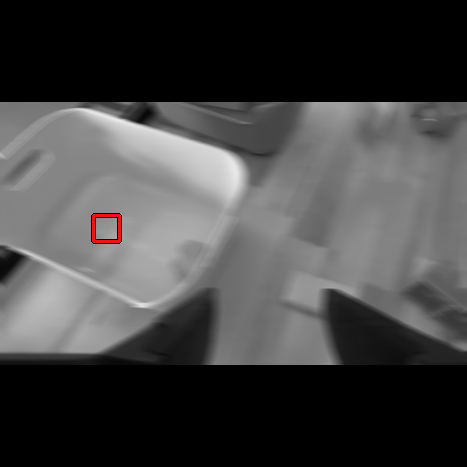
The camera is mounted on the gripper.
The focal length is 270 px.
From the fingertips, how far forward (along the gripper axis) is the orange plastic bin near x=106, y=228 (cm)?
18.0 cm

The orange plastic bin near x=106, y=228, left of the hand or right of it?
left

